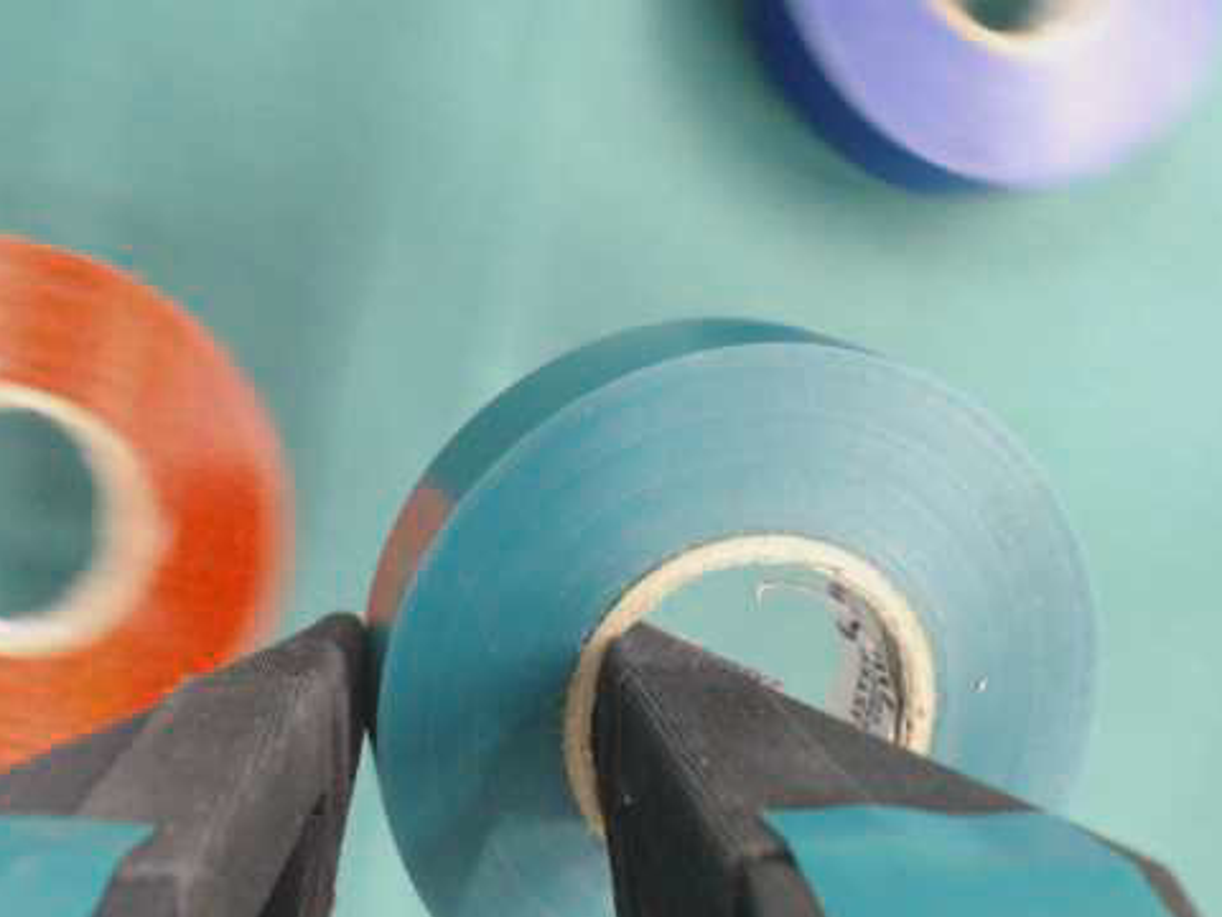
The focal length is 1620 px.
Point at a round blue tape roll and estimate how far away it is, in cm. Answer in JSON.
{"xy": [935, 100], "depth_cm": 24.9}
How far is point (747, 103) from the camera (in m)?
0.26
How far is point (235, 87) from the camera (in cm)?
24.1
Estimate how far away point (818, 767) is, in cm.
10.7
